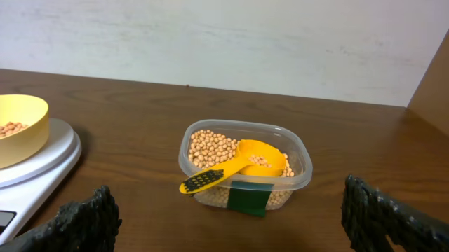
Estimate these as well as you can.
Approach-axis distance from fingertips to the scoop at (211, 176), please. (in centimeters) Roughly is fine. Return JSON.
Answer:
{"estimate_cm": 11}
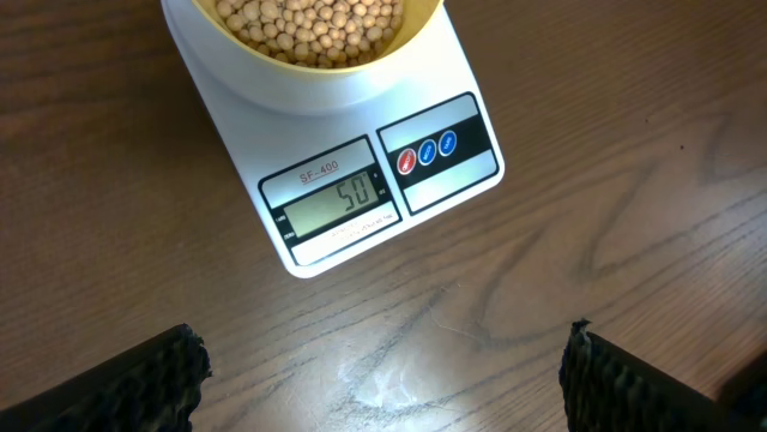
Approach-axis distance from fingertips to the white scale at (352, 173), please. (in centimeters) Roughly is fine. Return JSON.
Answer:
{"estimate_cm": 14}
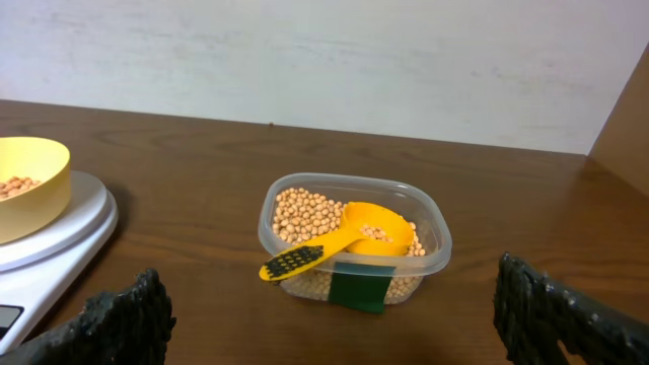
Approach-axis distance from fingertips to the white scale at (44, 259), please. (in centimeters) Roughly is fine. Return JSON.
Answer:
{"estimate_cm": 14}
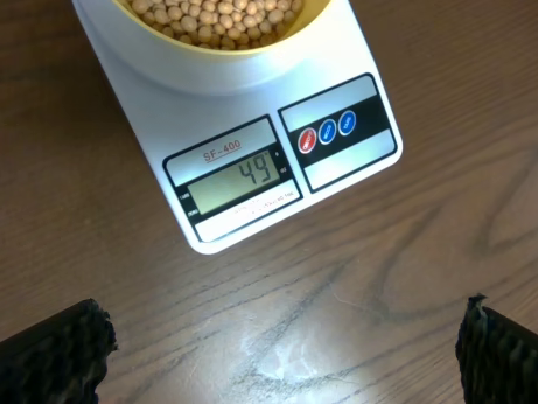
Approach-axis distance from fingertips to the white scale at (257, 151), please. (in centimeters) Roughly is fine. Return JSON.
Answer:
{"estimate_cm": 14}
